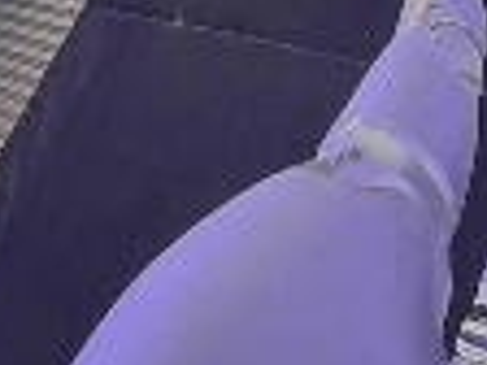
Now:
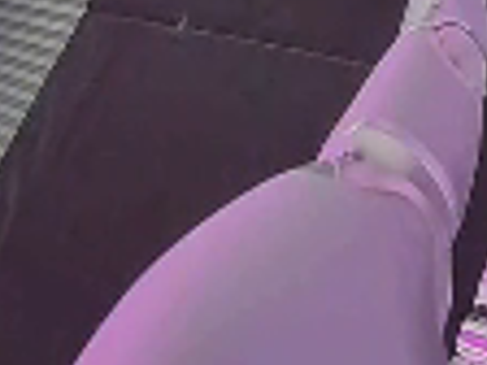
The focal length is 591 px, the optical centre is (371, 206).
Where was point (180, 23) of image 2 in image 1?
[179, 19]
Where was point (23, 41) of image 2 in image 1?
[23, 34]
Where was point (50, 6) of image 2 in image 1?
[50, 0]
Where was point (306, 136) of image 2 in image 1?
[304, 134]
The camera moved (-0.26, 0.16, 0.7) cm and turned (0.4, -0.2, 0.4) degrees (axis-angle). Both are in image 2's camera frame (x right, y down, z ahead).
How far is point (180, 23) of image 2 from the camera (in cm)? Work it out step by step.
In image 1: (179, 19)
Lens distortion: too large to triangulate
Depth by eye ≈ 106.9 cm
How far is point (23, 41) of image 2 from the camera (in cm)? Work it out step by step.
In image 1: (23, 34)
Lens distortion: too large to triangulate
Depth by eye ≈ 127.0 cm
